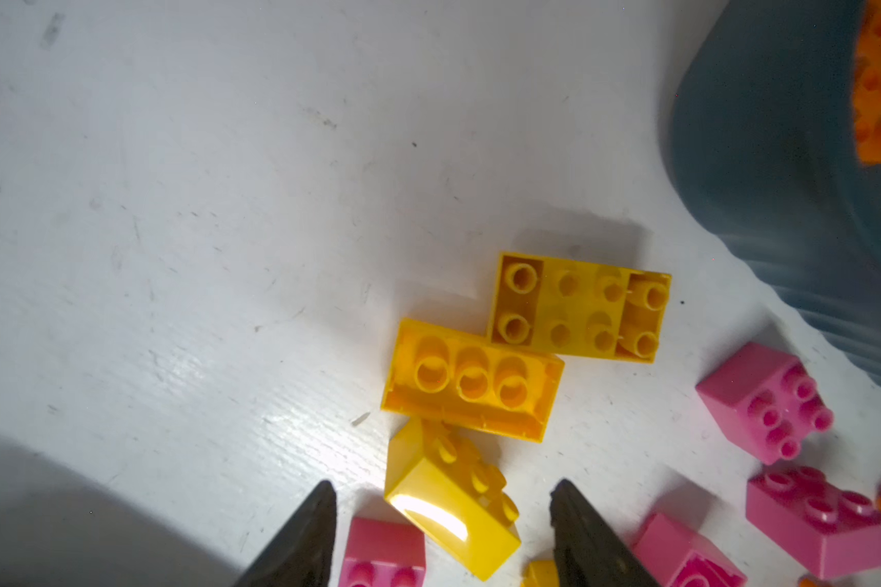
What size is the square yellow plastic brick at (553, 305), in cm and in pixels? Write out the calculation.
Actual size ≈ 6.2 cm
Opposite edges: (494, 297), (661, 321)
Size in pixels = √((661 − 494)² + (321 − 297)²) = 169 px
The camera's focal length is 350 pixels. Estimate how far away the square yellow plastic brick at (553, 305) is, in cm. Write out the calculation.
Depth = focal length × actual size ÷ size in pixels = 350 × 6.2 ÷ 169 = 12.8 cm
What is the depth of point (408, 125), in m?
0.124
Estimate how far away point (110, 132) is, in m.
0.116
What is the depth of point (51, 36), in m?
0.110
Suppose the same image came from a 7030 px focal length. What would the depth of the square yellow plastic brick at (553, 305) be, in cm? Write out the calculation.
Depth = focal length × actual size ÷ size in pixels = 7030 × 6.2 ÷ 169 = 257.9 cm
